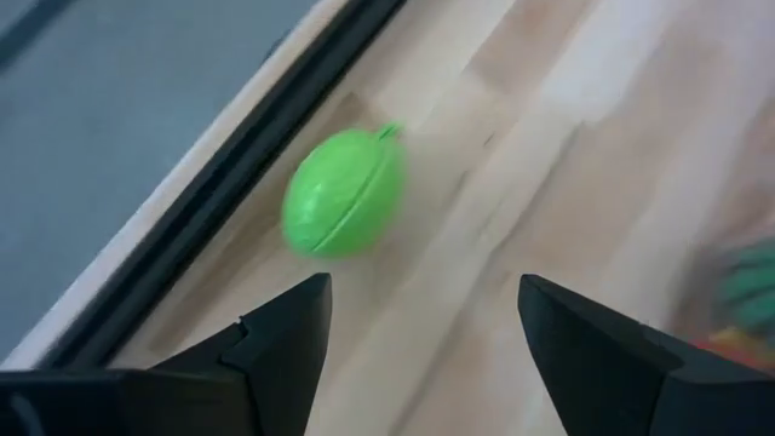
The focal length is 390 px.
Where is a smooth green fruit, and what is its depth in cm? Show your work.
Pixel: (343, 193)
Opposite edges: (342, 131), (342, 256)
Span in the image = 256 - 131 = 125 px
Actual span ≈ 6.0 cm
Depth = focal length * actual span / span in the image = 390 * 6.0 / 125 = 18.7 cm
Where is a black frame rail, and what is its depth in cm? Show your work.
Pixel: (242, 182)
Opposite edges: (203, 168), (241, 200)
Span in the image = sqrt((241 - 203)^2 + (200 - 168)^2) = 50 px
Actual span ≈ 2.5 cm
Depth = focal length * actual span / span in the image = 390 * 2.5 / 50 = 19.5 cm
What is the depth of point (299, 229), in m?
0.175
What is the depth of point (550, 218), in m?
0.223
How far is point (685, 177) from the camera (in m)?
0.232
